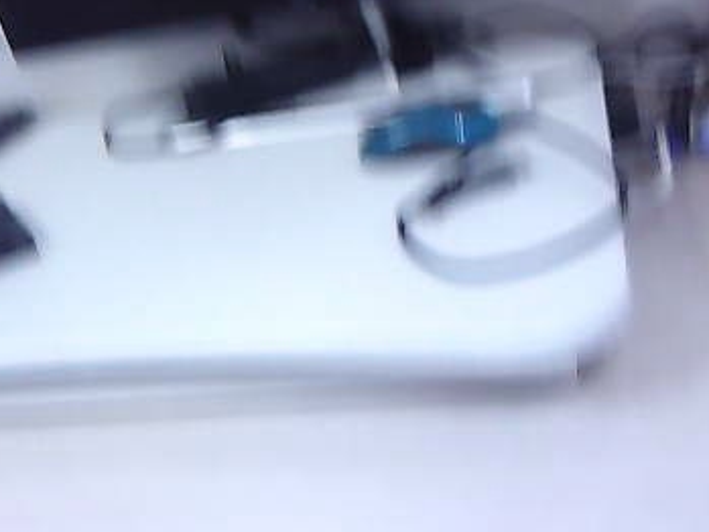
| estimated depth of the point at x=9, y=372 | 19.8 inches |
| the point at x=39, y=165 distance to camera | 31.0 inches |
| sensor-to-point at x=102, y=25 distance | 30.4 inches |
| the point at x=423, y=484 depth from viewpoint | 16.6 inches |
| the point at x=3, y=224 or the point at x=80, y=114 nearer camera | the point at x=3, y=224 |
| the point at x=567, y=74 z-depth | 27.7 inches |
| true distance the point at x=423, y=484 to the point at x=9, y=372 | 9.4 inches |
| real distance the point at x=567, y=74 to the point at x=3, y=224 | 16.9 inches |
